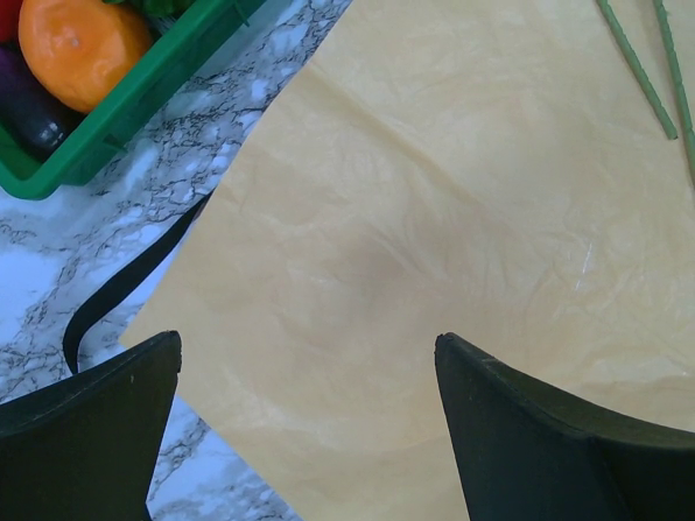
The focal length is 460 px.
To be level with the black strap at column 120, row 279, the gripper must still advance 14.5 cm.
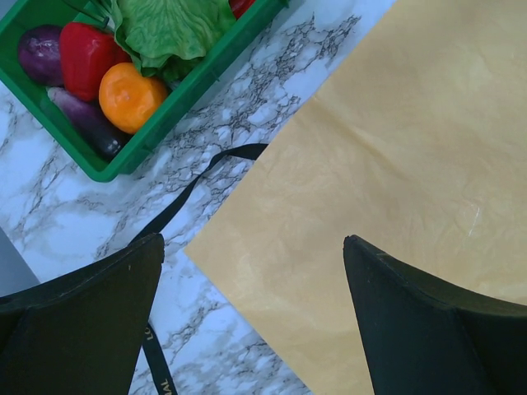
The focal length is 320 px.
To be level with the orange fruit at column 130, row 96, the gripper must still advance 24.9 cm.
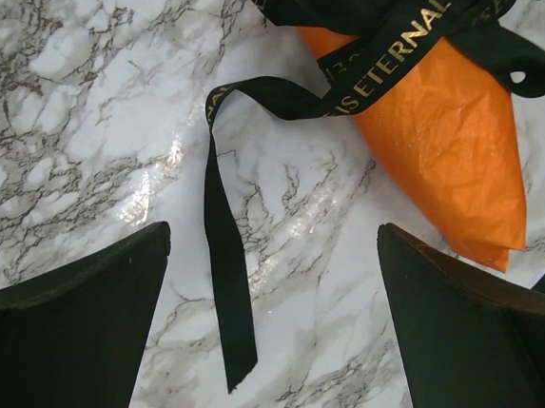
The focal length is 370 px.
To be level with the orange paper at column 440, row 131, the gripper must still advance 7.2 cm.
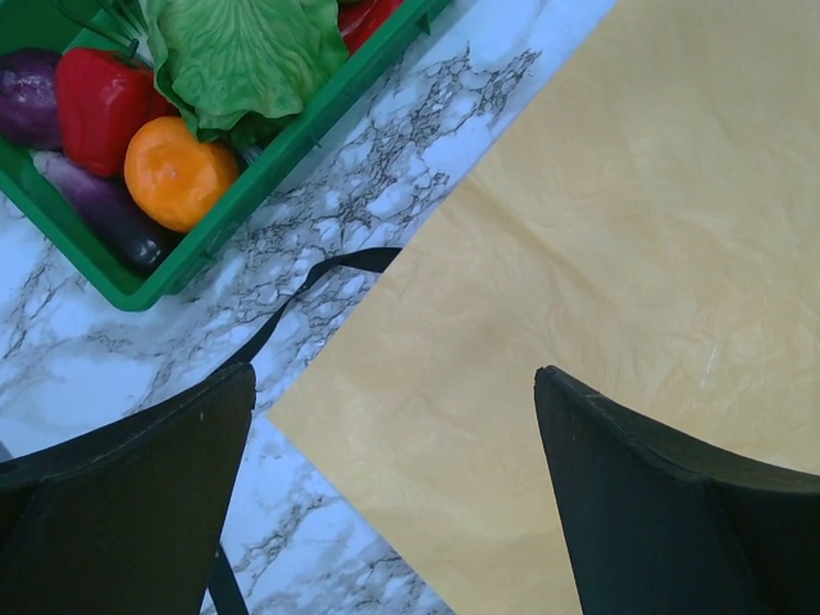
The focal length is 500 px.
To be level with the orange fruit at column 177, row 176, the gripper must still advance 22.3 cm.
